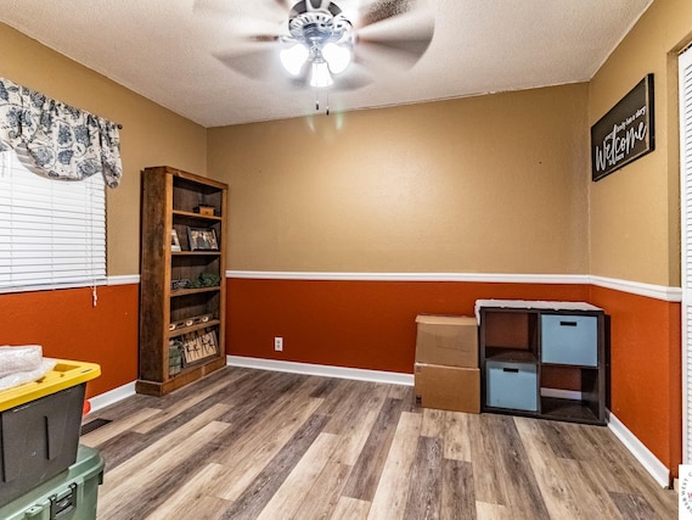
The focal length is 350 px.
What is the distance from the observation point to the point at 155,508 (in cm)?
154

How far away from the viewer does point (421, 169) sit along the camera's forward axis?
9.83 feet

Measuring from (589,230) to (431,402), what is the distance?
1.78 meters

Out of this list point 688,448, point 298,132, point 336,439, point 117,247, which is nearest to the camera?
point 688,448

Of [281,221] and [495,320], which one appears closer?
[495,320]

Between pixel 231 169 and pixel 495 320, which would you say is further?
pixel 231 169

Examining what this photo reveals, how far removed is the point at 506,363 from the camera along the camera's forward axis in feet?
8.05

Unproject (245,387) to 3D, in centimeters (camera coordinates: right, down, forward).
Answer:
(-85, 108, 294)

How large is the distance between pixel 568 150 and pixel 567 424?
200 cm

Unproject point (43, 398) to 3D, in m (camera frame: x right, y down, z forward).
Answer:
(-0.98, 0.45, 1.14)

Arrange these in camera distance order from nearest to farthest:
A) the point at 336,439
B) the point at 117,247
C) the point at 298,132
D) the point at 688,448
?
the point at 688,448, the point at 336,439, the point at 117,247, the point at 298,132

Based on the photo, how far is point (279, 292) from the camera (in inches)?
134

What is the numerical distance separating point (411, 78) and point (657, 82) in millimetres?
1453

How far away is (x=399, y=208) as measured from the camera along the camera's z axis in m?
3.06

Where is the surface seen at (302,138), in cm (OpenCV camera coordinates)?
(-42, -116, 332)

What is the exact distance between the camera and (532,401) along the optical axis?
2.41 metres

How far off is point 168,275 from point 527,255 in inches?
114

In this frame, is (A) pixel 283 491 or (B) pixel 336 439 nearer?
(A) pixel 283 491

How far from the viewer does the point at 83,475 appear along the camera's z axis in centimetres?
125

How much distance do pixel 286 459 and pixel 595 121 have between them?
10.1 feet

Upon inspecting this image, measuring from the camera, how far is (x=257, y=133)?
348 centimetres

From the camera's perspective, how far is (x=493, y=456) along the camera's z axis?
1.95m

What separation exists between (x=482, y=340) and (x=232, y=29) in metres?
2.57
